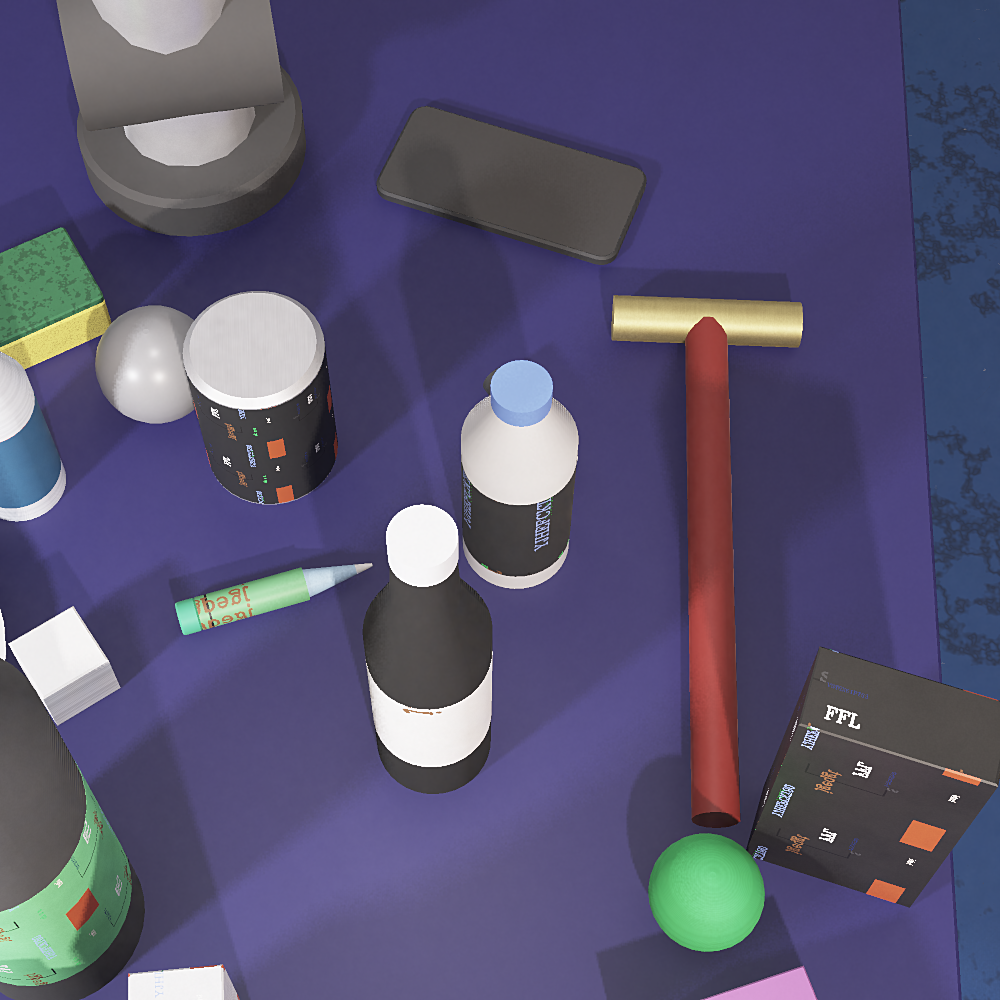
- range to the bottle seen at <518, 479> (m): 0.897
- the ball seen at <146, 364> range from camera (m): 0.994
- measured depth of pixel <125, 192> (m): 1.087
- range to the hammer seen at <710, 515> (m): 0.993
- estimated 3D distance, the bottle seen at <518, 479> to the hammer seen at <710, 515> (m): 0.144
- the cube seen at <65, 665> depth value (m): 0.933
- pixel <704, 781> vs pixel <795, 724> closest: pixel <795, 724>
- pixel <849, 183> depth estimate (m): 1.138
